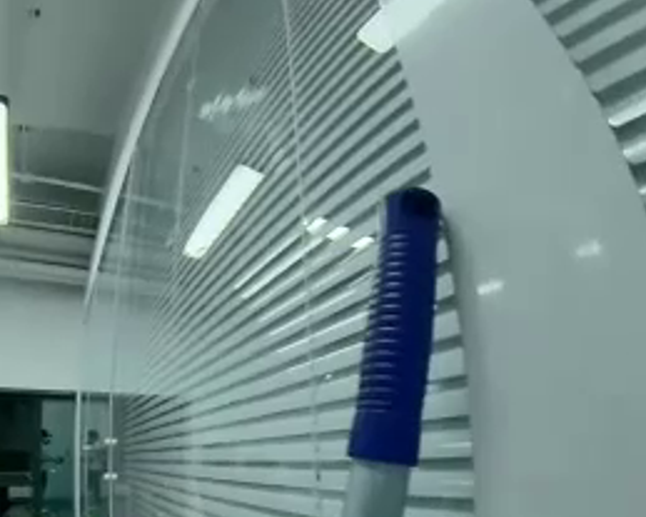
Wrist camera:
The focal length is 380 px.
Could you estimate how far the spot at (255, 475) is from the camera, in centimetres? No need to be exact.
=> 31 cm
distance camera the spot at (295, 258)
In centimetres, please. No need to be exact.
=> 35 cm
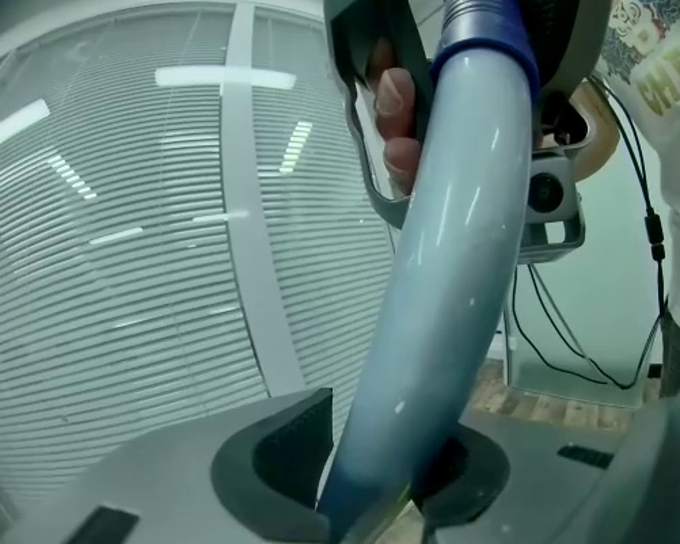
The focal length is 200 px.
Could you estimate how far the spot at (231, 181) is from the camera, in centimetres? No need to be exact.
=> 46 cm
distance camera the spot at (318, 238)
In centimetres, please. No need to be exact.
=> 56 cm
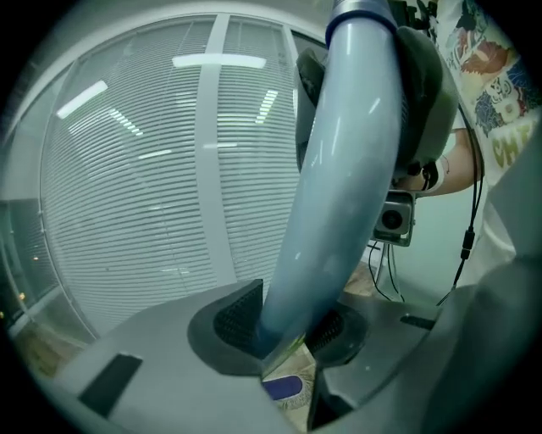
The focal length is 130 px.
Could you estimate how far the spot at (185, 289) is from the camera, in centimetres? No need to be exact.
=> 45 cm
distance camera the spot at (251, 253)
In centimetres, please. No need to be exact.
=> 54 cm
